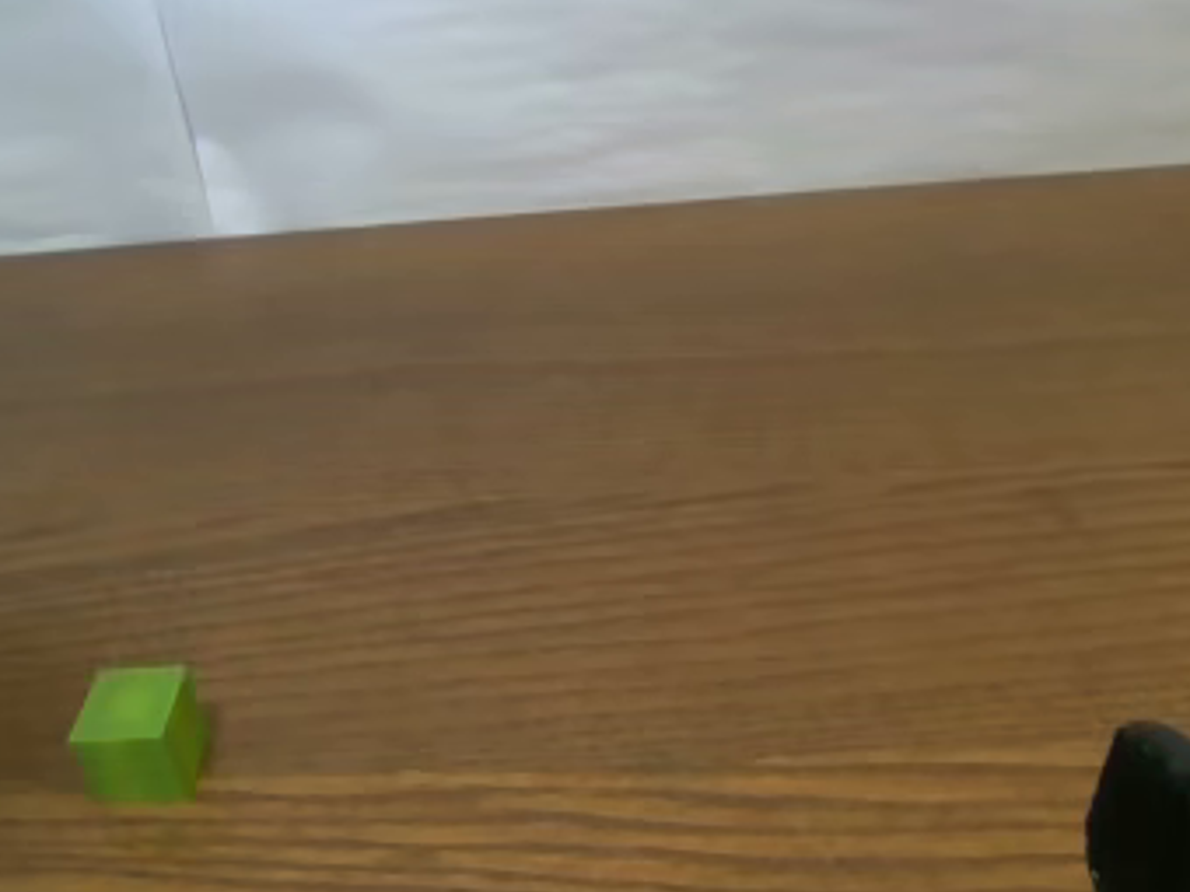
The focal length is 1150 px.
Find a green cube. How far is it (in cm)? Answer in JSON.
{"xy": [138, 732], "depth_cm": 30.5}
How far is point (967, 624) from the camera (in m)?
0.343
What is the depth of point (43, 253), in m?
0.660
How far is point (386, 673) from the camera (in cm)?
35.1
